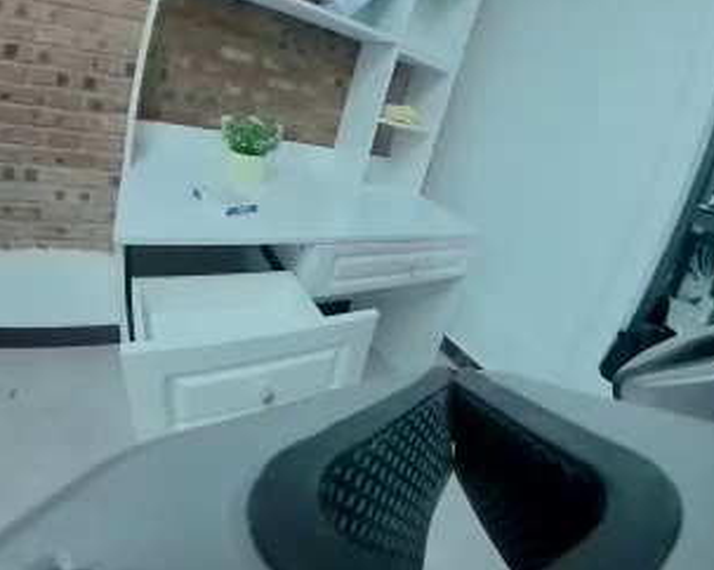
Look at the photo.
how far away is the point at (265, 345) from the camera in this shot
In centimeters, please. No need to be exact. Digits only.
54

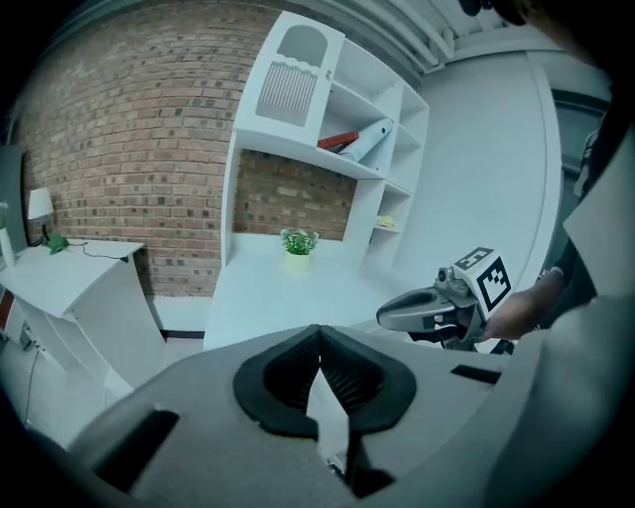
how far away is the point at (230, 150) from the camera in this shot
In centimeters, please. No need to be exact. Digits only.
41

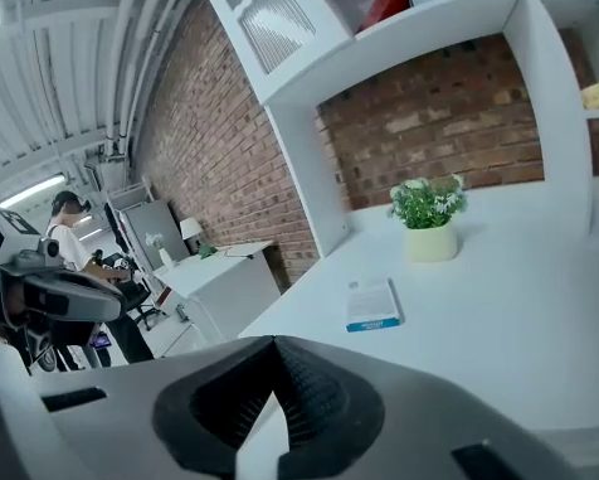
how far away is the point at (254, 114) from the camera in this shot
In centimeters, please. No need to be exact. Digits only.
88

